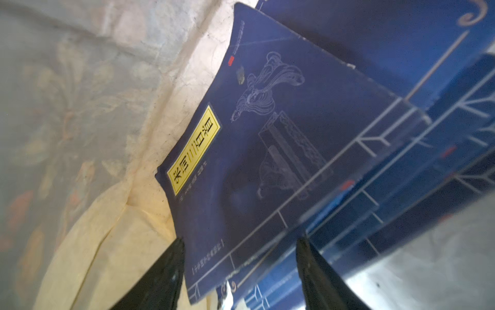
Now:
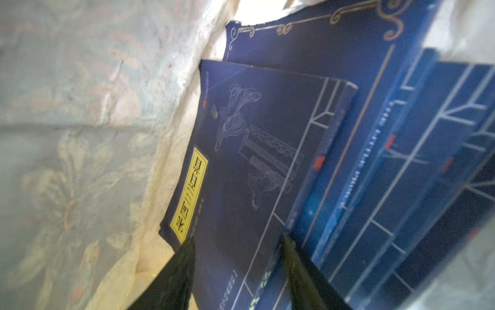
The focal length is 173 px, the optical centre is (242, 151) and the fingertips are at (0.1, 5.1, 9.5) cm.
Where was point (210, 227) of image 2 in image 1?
[207, 191]
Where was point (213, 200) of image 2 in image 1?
[216, 168]
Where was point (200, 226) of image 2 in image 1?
[197, 185]
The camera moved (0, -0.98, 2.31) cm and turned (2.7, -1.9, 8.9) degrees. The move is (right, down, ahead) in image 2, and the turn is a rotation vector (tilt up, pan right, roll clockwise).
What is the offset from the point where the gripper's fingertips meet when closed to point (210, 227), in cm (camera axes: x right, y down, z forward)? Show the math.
Same point in image 1: (207, 191)
Lens distortion: small, but non-square pixels can throw off triangulation
Estimated depth ≈ 14.1 cm
Right of the camera ≈ -2.6 cm
Down from the camera ≈ 5.7 cm
From the fingertips = (right, down, depth) - fingertips = (-2.6, 5.7, 14.1) - (0.1, 5.1, 9.5) = (-2.7, 0.6, 4.6) cm
Between the fingers? no
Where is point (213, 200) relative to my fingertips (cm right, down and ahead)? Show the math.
Same point in image 1: (216, 168)
Lens distortion: small, but non-square pixels can throw off triangulation
Estimated depth ≈ 14.3 cm
Right of the camera ≈ -2.4 cm
Down from the camera ≈ 3.7 cm
From the fingertips = (right, down, depth) - fingertips = (-2.4, 3.7, 14.3) - (0.1, 5.1, 9.5) = (-2.5, -1.4, 4.8) cm
Between the fingers? no
